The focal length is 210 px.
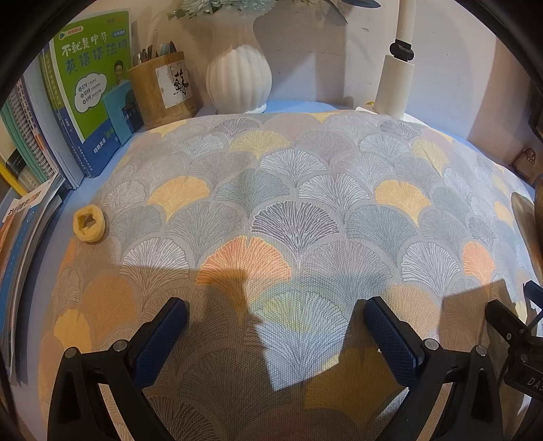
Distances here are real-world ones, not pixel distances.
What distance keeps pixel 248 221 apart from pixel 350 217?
0.071 metres

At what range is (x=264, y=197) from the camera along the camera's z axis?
15.2 centimetres

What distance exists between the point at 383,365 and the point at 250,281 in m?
0.091

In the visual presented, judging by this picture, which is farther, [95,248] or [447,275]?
[95,248]

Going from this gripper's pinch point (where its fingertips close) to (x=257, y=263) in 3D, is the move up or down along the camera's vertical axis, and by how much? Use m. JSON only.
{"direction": "up", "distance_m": 0.019}

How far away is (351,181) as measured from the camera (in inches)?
6.28

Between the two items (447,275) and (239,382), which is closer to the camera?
(239,382)

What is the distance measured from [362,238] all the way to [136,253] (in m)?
0.159

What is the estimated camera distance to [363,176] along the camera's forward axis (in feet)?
0.534

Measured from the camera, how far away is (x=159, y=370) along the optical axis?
0.069 meters

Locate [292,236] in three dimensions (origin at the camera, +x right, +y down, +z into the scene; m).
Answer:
(0.013, 0.000, 0.133)

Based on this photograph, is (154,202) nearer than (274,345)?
No

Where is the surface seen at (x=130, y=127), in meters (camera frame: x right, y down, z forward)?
(-0.253, -0.198, 0.274)

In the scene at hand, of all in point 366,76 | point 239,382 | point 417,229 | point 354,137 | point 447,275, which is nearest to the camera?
point 239,382

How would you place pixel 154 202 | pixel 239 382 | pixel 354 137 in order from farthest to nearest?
pixel 354 137, pixel 154 202, pixel 239 382

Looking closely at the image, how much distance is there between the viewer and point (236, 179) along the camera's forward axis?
6.45 inches

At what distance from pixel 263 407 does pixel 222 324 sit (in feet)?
0.168

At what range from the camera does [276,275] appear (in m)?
0.120

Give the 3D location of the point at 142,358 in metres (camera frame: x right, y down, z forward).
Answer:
(-0.050, 0.047, 0.060)

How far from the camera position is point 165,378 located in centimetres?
8.5

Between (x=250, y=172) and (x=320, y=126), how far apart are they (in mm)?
103

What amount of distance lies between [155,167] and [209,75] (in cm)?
14.8

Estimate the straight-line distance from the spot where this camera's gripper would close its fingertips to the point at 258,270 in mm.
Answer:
19

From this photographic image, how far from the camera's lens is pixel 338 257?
124 mm

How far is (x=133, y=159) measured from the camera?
7.94 inches

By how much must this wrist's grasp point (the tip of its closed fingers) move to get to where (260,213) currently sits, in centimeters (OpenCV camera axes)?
(-0.8, -5.1, 1.4)

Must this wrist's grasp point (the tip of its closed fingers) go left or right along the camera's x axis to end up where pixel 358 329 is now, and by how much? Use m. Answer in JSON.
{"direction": "right", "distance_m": 0.048}
